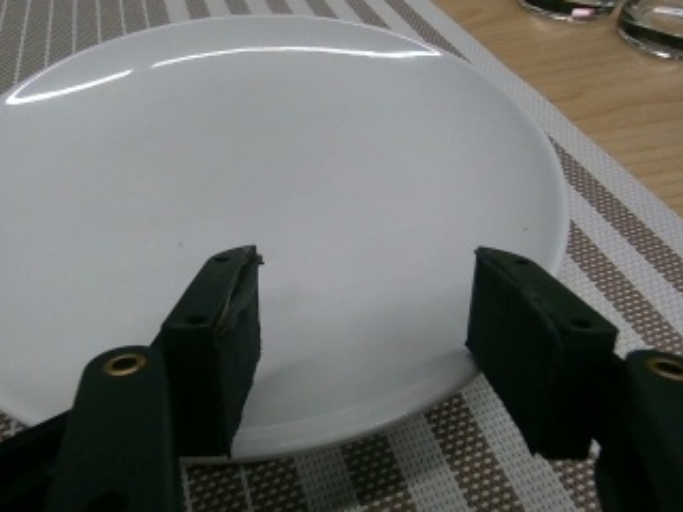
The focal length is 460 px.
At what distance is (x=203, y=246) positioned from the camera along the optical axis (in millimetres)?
142

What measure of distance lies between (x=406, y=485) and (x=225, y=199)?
103 mm

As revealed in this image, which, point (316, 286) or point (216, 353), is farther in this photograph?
point (316, 286)

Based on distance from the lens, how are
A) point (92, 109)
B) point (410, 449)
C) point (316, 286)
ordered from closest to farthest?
1. point (410, 449)
2. point (316, 286)
3. point (92, 109)

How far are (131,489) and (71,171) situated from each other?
0.149 m

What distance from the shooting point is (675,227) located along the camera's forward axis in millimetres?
163

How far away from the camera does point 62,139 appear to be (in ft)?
0.556

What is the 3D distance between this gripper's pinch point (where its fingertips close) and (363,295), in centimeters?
2.0

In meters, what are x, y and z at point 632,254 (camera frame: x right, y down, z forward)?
(0.094, 0.000, 0.154)

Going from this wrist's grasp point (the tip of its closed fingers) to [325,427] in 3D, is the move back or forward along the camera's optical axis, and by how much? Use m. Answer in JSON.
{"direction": "back", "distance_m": 0.018}

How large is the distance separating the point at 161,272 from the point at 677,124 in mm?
217

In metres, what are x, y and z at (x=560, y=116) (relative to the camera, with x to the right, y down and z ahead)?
(0.094, -0.060, 0.204)

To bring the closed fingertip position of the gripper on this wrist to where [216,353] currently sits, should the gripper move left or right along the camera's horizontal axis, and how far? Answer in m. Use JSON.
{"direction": "left", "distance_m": 0.023}

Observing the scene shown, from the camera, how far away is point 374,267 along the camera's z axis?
0.140 m

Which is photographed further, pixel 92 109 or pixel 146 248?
pixel 92 109

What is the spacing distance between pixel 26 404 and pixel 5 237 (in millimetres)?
69

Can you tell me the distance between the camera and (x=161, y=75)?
197mm

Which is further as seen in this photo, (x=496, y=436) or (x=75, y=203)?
(x=75, y=203)

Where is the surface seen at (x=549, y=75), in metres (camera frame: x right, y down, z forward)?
(0.099, -0.087, 0.226)

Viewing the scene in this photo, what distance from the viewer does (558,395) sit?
65 mm

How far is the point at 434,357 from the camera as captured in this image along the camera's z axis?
11.4 centimetres

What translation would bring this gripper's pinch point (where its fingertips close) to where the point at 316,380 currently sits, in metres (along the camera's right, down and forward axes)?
(-0.011, 0.022, -0.002)

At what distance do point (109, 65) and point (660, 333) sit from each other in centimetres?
22.2

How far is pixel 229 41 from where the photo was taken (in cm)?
20.9

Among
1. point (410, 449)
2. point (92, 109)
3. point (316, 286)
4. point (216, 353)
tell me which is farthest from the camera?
point (92, 109)

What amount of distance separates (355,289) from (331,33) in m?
0.136

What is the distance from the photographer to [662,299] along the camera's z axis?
14.2 centimetres
